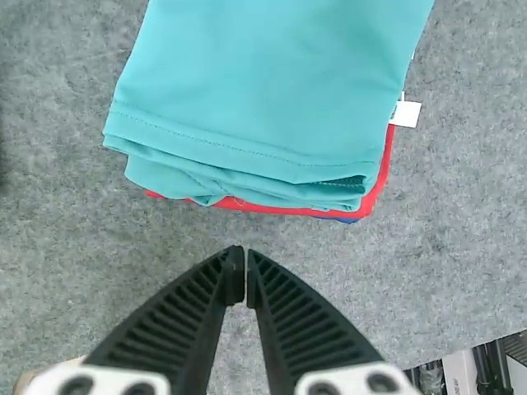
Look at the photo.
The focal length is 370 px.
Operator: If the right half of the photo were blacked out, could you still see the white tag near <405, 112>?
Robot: No.
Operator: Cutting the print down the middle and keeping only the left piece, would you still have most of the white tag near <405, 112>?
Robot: No.
